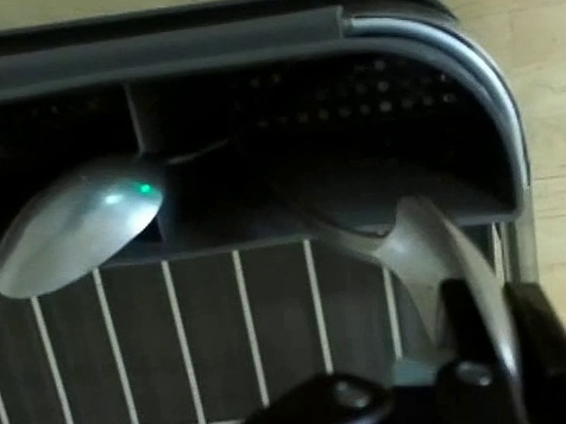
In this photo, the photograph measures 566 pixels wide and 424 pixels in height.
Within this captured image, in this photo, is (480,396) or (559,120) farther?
(559,120)

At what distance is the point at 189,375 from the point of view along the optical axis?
0.382m

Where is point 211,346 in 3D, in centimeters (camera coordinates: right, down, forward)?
(-3.1, 5.8, 37.7)

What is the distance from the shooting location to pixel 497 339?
0.460 ft

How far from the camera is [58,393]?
393 millimetres

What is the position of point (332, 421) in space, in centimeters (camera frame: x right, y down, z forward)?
(0.6, 2.7, 11.2)

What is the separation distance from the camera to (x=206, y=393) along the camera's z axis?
0.384m

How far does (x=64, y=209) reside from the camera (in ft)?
0.776

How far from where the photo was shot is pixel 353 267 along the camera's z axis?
35.9 centimetres

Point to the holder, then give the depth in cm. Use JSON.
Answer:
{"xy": [37, 70], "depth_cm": 24.3}

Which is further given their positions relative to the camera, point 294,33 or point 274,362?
point 274,362

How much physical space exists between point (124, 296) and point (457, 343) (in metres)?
0.253

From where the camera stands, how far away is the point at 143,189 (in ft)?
0.803

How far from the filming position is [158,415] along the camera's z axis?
39.0cm

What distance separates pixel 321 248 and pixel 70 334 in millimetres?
118

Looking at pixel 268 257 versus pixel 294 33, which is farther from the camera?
pixel 268 257

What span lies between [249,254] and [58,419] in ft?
0.399

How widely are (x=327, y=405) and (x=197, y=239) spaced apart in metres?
0.141
